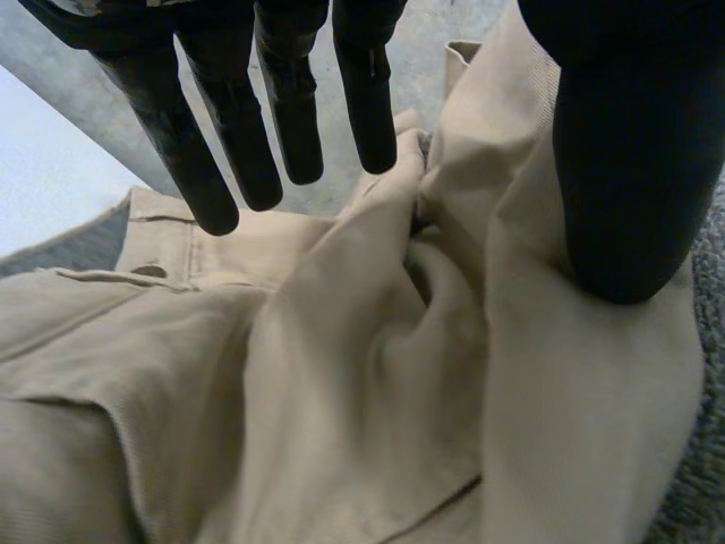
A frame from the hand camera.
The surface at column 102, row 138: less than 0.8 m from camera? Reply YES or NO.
YES.
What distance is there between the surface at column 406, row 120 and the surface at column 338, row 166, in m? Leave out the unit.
0.088
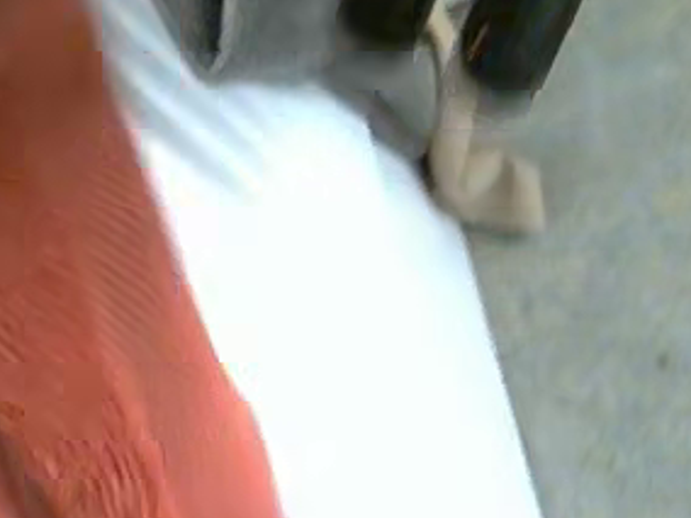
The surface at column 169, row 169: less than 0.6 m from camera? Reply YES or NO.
YES.
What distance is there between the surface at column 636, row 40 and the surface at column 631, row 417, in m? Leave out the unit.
0.292
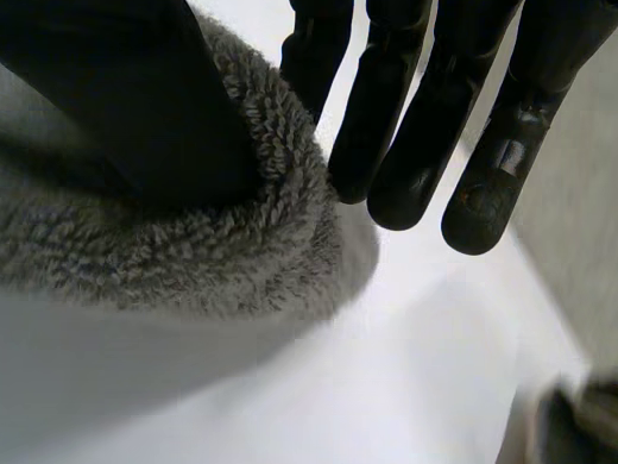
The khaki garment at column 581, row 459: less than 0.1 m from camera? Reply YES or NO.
NO.
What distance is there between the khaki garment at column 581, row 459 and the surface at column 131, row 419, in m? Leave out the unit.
0.294
